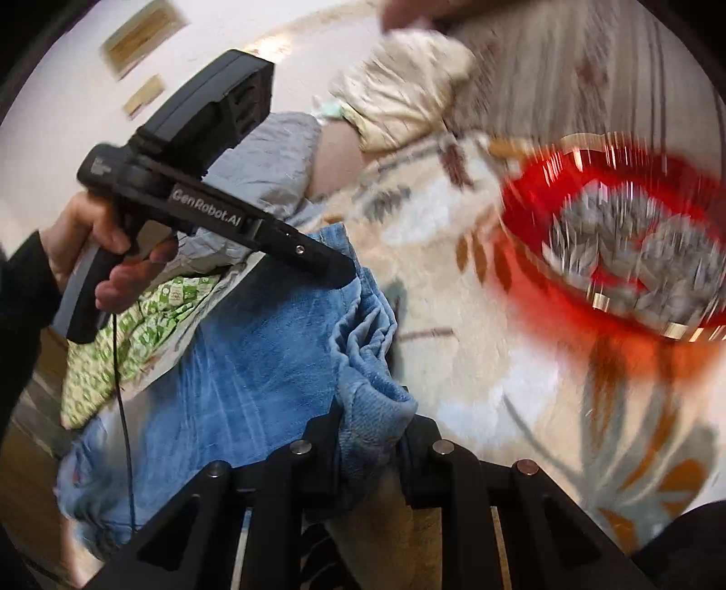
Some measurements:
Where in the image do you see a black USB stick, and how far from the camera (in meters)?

Not in this picture

